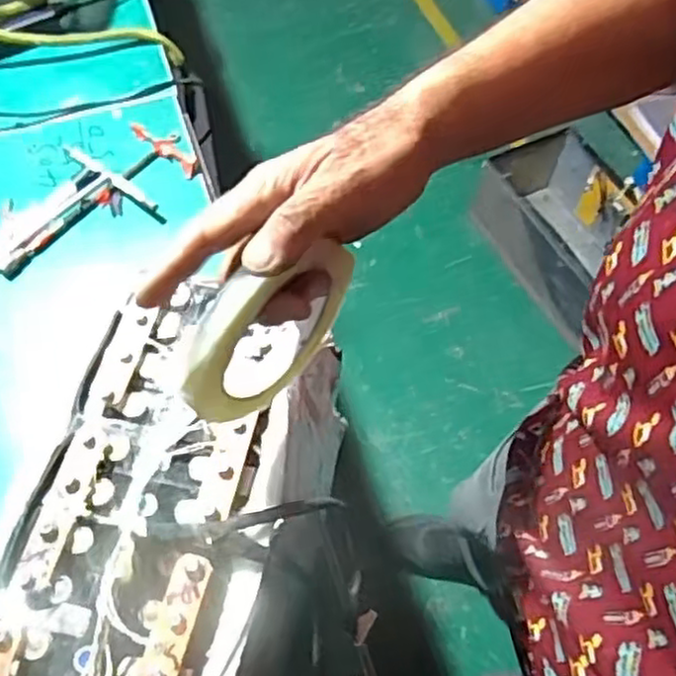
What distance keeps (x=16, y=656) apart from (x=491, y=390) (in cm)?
129.6

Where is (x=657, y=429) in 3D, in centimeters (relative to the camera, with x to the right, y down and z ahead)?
(12.3, 3.5, 27.3)

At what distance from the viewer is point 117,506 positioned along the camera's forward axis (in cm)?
45.3

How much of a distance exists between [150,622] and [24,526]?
0.103 metres

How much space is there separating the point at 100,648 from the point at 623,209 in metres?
1.536

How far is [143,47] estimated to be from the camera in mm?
1005

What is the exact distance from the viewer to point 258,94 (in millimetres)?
2032

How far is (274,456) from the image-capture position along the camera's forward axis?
1.551 feet

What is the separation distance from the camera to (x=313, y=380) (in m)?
0.535

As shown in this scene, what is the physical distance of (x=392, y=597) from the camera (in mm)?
1333

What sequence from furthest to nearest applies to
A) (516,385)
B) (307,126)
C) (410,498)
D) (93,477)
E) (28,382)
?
(307,126), (516,385), (410,498), (28,382), (93,477)

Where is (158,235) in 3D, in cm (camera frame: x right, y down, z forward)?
(-21.3, -12.1, 84.2)

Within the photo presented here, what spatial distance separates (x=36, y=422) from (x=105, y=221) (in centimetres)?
25.2

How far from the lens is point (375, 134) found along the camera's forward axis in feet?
1.171

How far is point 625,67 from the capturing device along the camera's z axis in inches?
16.44

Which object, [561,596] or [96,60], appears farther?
[96,60]

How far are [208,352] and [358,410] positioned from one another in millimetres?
1217

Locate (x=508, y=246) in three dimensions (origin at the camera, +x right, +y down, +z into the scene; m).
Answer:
(0.398, -0.213, 1.659)

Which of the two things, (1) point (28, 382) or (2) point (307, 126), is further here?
(2) point (307, 126)

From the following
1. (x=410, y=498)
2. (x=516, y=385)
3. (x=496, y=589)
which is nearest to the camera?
(x=496, y=589)

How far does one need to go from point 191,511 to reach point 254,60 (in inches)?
75.86

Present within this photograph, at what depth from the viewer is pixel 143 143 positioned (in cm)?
90.3

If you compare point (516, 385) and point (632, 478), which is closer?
point (632, 478)
